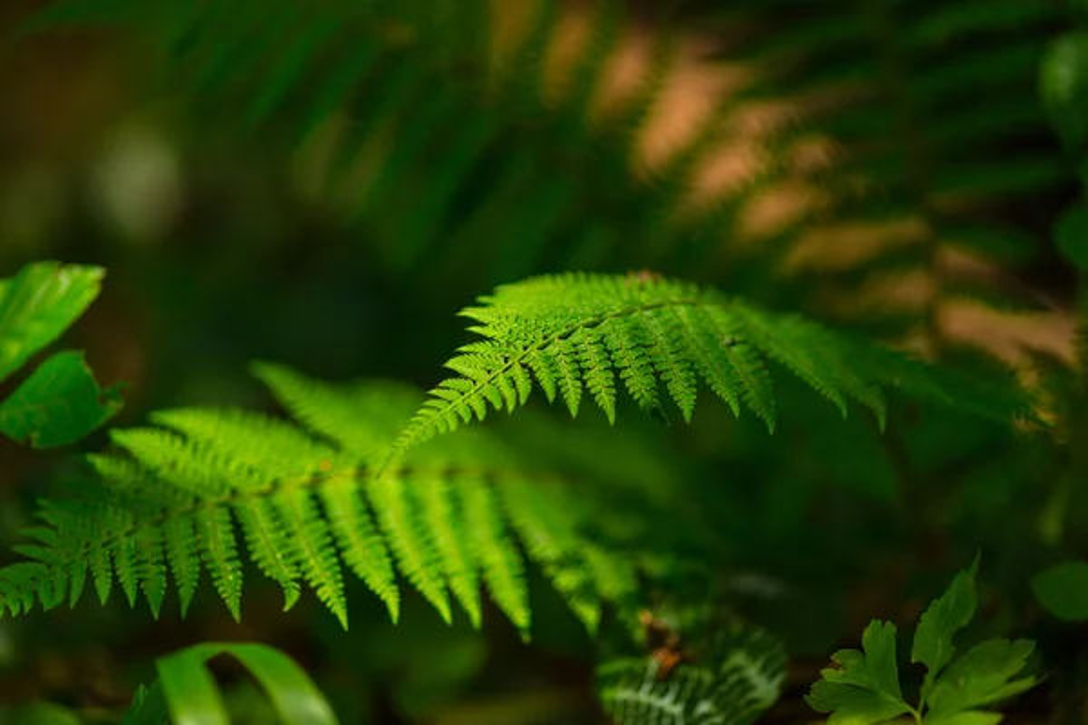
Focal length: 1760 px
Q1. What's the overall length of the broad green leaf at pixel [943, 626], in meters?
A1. Approximately 0.060 meters

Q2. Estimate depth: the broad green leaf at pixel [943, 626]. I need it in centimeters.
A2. Approximately 71.4 centimeters

